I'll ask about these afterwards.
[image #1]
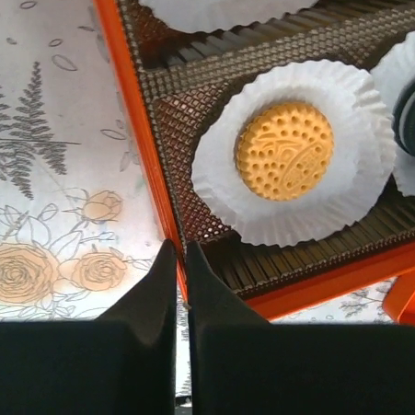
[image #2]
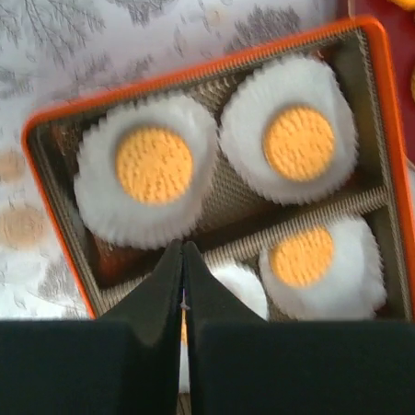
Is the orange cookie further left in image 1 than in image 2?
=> No
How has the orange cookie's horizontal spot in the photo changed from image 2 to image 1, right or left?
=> Right
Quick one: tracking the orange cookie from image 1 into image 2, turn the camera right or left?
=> Left
